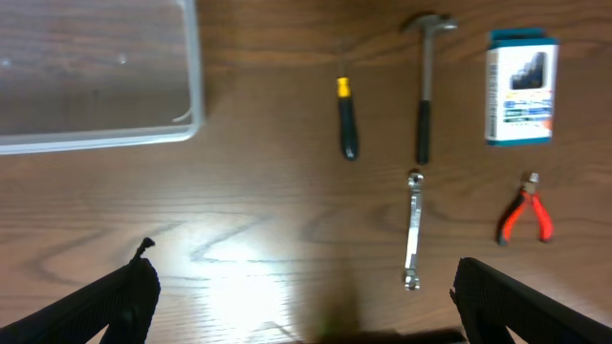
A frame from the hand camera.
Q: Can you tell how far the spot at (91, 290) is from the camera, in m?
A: About 0.069 metres
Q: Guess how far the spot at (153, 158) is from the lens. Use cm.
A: About 36.9 centimetres
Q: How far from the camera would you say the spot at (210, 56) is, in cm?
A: About 36.0 centimetres
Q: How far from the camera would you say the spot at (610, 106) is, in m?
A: About 0.430 metres
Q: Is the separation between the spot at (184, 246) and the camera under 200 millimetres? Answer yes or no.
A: No
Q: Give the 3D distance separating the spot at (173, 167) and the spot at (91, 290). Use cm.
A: About 32.4 centimetres
